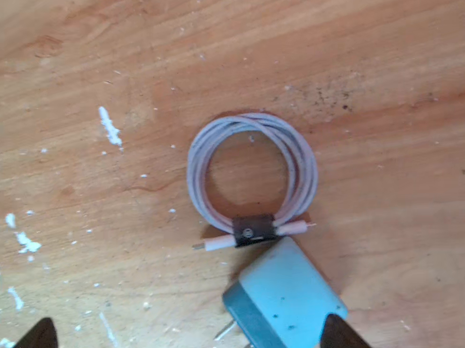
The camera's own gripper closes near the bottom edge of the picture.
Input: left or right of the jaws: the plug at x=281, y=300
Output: right
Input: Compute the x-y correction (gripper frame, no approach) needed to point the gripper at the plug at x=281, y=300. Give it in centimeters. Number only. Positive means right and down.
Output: [4.1, 3.5]
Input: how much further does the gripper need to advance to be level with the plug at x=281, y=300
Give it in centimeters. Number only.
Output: 4.1
